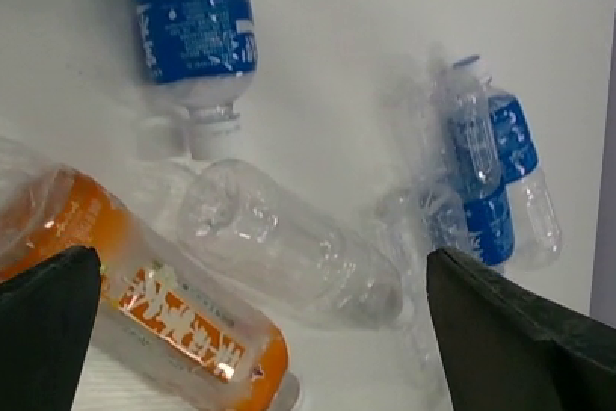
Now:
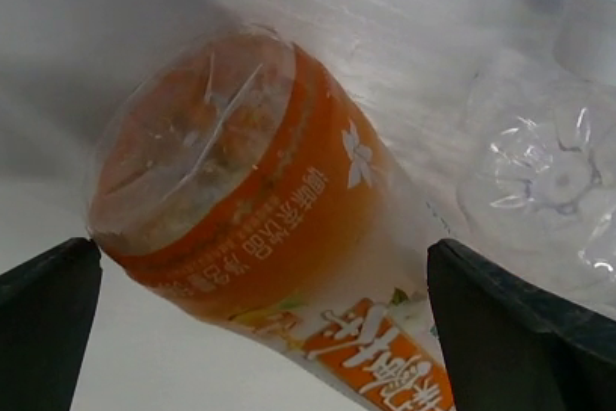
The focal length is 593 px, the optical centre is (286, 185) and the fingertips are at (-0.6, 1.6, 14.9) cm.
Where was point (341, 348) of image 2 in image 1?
[139, 304]
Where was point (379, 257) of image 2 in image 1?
[139, 243]
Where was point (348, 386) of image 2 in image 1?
[151, 333]
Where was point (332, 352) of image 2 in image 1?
[136, 307]
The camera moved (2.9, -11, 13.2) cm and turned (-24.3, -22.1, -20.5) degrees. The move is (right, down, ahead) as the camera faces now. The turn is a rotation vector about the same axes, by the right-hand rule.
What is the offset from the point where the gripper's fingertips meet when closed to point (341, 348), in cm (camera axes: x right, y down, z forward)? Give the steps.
Same point in image 1: (139, 304)
Lens distortion: small
Corrected for the turn = (139, 304) rotated by (24.3, 22.1, 20.5) degrees = (383, 33)
Parallax in y = 33 - 348 = -315 px
Pixels from centre = 33 - 185 = -152 px
Depth = (focal length * move down - pixels from centre * move ahead) / parallax = (593 * (-11) - (-152) * 13.2) / (-315) = (-6523 - (-2006.4)) / (-315) = -4516.6 / (-315) = 14.3 cm
Right of the camera = (x - centre x) * depth / focal length = (341 - 286) * 14.3 / 593 = 1.3 cm
Down from the camera = (y - centre y) * depth / focal length = (348 - 185) * 14.3 / 593 = 3.9 cm
Offset = (right, down, depth) - fingertips = (1.3, 3.9, 14.3) - (-0.6, 1.6, 14.9) = (1.9, 2.3, -0.6) cm
Would closing now pinch that exact spot? yes
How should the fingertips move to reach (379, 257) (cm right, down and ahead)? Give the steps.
Same point in image 1: (139, 243)
Lens distortion: small
Corrected for the turn = (139, 243) rotated by (24.3, 22.1, 20.5) degrees = (404, -28)
Parallax in y = -28 - 257 = -285 px
Pixels from centre = -28 - 185 = -213 px
Depth = (focal length * move down - pixels from centre * move ahead) / parallax = (593 * (-11) - (-213) * 13.2) / (-285) = (-6523 - (-2811.6)) / (-285) = -3711.4 / (-285) = 13.0 cm
Right of the camera = (x - centre x) * depth / focal length = (379 - 286) * 13.0 / 593 = 2.0 cm
Down from the camera = (y - centre y) * depth / focal length = (257 - 185) * 13.0 / 593 = 1.6 cm
Offset = (right, down, depth) - fingertips = (2.0, 1.6, 13.0) - (-0.6, 1.6, 14.9) = (2.6, 0.0, -1.9) cm
Would closing now pinch that exact spot? maybe
